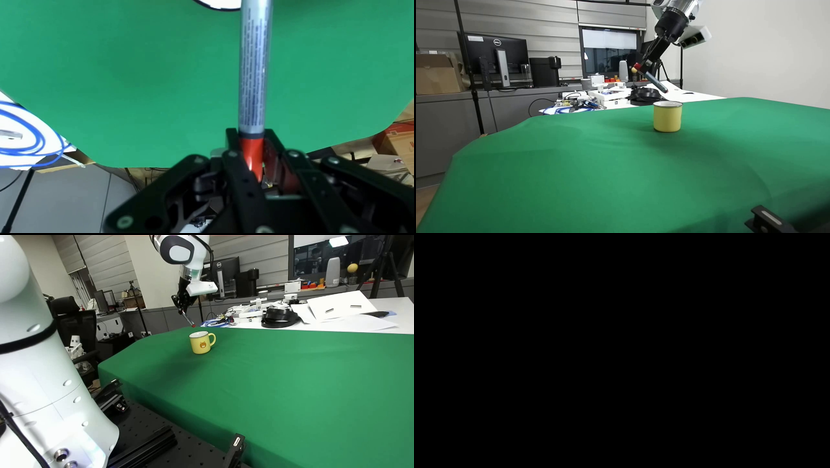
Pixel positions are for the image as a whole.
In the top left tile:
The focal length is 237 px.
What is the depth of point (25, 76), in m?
0.364
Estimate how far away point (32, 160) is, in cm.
63.0
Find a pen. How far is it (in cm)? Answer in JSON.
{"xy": [255, 71], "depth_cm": 14.1}
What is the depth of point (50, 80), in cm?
37.3
